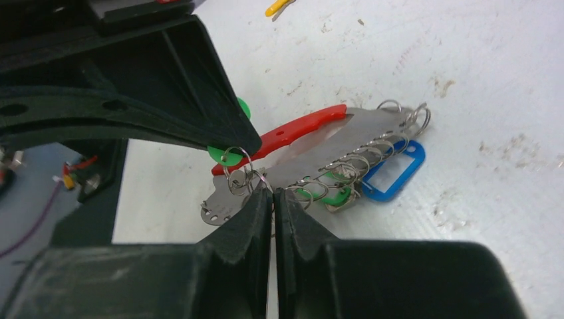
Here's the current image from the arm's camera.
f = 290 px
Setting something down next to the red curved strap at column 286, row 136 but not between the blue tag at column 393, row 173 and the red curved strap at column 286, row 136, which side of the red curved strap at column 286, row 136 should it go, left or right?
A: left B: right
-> A
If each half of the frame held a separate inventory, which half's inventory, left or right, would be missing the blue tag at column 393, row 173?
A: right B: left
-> B
